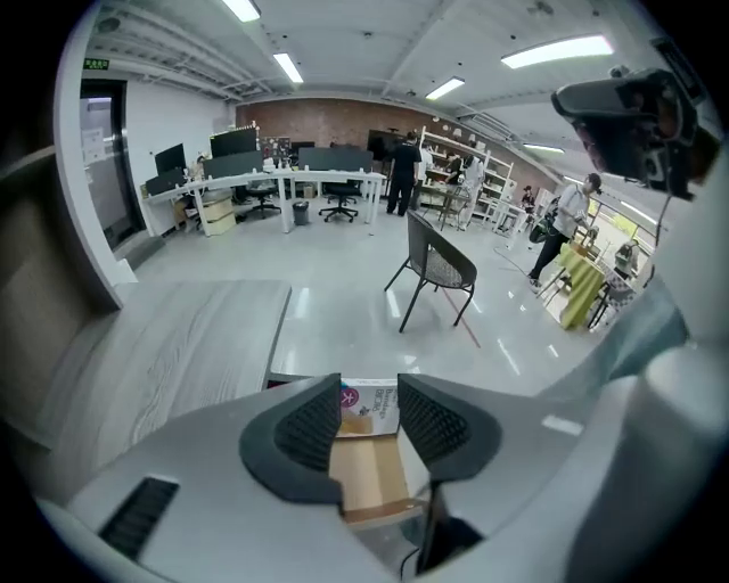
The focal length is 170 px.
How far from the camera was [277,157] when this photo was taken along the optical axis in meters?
1.627

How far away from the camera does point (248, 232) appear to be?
6.737 ft

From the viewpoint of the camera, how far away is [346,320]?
3.712 feet

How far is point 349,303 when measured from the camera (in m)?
1.256

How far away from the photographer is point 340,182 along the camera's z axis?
240.2 cm

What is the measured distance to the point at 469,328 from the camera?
1191 mm

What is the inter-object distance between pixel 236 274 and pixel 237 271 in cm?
5.4

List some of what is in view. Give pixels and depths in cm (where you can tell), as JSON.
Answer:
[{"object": "brown drawer floor", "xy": [367, 479]}, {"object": "small white printed box", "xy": [370, 407], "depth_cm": 22.6}]

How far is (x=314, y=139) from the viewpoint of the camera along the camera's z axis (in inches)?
131.83

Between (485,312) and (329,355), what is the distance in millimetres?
1342

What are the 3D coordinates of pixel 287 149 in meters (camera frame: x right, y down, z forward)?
(-0.993, -1.767, 1.671)

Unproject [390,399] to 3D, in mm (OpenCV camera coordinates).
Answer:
(34, 161, 232)

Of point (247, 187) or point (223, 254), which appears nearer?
point (223, 254)

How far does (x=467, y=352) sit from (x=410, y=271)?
0.930m

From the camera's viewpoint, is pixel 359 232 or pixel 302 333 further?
pixel 359 232

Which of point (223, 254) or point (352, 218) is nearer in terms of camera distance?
point (223, 254)

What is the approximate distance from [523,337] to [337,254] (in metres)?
1.936

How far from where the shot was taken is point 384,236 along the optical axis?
230.7cm
